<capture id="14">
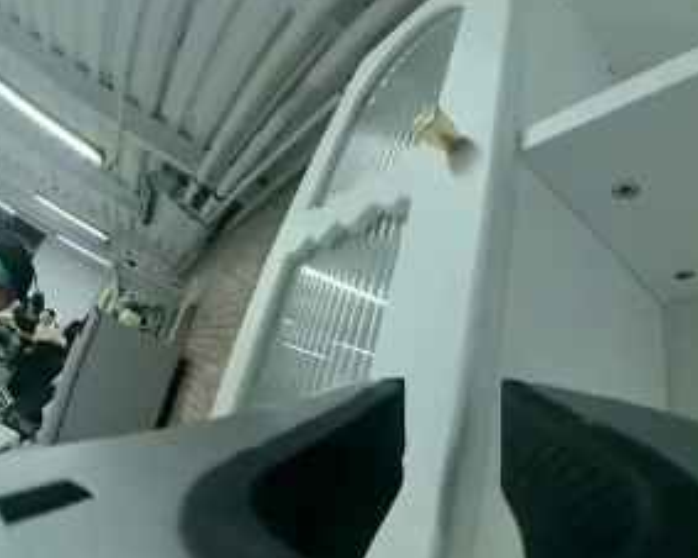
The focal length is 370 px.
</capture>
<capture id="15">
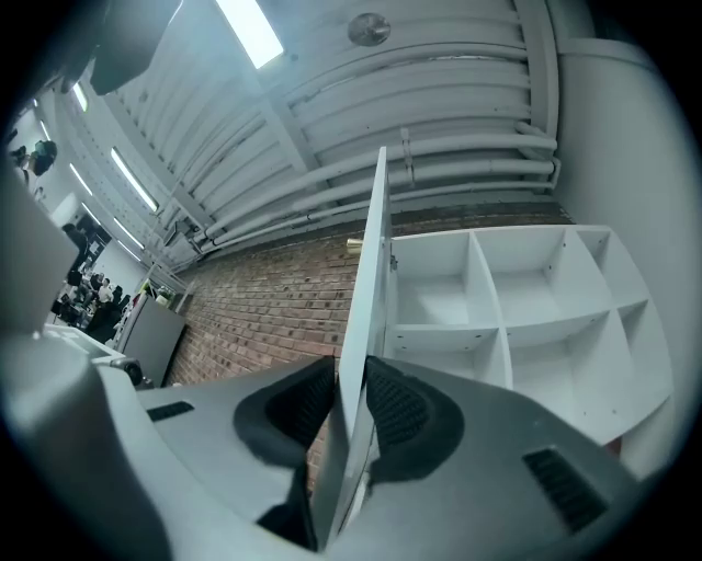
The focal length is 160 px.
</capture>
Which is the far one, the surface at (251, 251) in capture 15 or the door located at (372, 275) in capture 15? Given the surface at (251, 251) in capture 15 and the door located at (372, 275) in capture 15, the farther one from the lens is the surface at (251, 251) in capture 15.
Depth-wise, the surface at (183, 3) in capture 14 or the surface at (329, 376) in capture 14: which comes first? Out of the surface at (183, 3) in capture 14 and the surface at (329, 376) in capture 14, closest to the camera is the surface at (329, 376) in capture 14.
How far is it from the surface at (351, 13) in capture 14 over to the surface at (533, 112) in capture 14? The vector from the surface at (351, 13) in capture 14 to the surface at (533, 112) in capture 14 has a length of 1.38 metres.
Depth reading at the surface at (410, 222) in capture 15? The range from the camera to the surface at (410, 222) in capture 15 is 1.01 metres.
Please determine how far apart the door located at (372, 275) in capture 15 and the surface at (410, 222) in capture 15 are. As the crow flies, the door located at (372, 275) in capture 15 to the surface at (410, 222) in capture 15 is 1.02 metres.
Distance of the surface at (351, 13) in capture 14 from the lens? From the look of it, the surface at (351, 13) in capture 14 is 1.21 metres from the camera.
